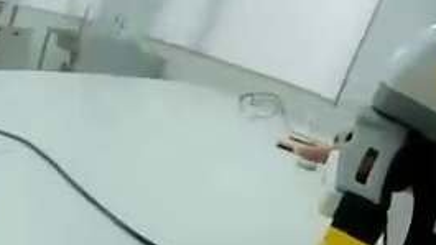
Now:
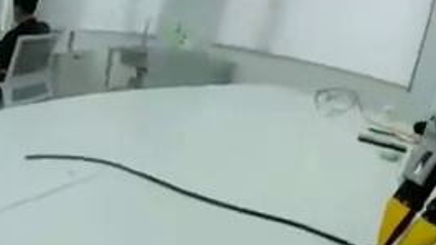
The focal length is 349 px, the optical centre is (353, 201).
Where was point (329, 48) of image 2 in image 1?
[262, 54]
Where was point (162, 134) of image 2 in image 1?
[80, 119]
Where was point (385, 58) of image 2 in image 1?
[316, 70]
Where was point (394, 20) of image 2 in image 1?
[330, 33]
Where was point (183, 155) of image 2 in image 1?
[97, 143]
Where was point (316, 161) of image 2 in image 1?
[230, 164]
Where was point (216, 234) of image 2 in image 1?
[115, 226]
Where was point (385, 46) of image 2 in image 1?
[318, 58]
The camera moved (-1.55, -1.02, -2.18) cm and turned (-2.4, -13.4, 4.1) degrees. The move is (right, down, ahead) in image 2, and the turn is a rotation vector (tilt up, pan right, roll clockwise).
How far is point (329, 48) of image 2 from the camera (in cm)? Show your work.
Same point in image 1: (262, 54)
Lens distortion: too large to triangulate
Depth ≈ 228.2 cm
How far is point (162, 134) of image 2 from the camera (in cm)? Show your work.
Same point in image 1: (80, 119)
Lens distortion: too large to triangulate
Depth ≈ 72.1 cm
